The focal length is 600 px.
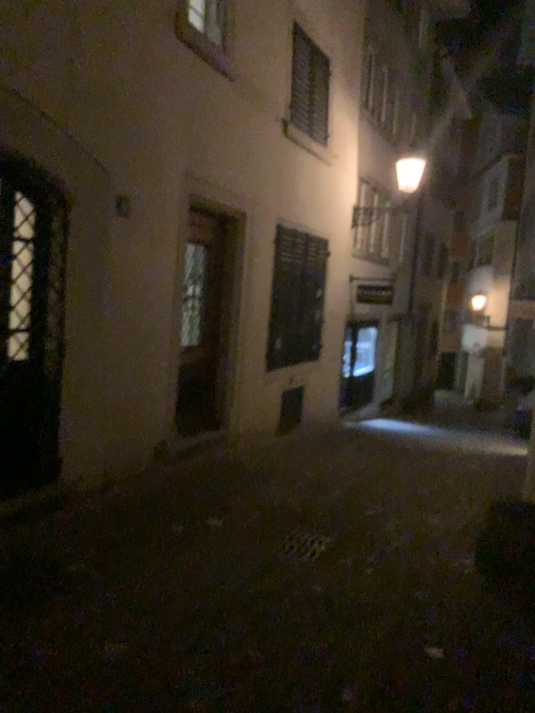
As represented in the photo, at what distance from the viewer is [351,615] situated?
11.0 ft

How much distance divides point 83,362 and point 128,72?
229cm

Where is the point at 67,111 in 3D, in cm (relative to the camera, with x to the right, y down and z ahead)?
(-140, -167, 423)

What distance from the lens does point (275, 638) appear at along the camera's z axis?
3074mm

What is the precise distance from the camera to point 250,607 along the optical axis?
3391 millimetres

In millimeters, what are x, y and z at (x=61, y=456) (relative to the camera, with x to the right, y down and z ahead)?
(-1607, 847, 4711)

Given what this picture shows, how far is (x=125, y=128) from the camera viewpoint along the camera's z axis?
15.7ft

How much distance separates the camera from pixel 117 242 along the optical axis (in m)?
4.92

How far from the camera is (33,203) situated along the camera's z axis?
170 inches

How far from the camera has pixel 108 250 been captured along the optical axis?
4.86 m

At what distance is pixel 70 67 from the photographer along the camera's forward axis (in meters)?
4.16

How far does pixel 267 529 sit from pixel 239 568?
0.85 meters

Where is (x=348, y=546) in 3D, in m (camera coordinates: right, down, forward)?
(0.61, 1.48, 4.50)

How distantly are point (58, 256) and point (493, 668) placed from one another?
3.85 m

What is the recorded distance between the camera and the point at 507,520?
3.97 m

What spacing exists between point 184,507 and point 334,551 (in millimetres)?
1280
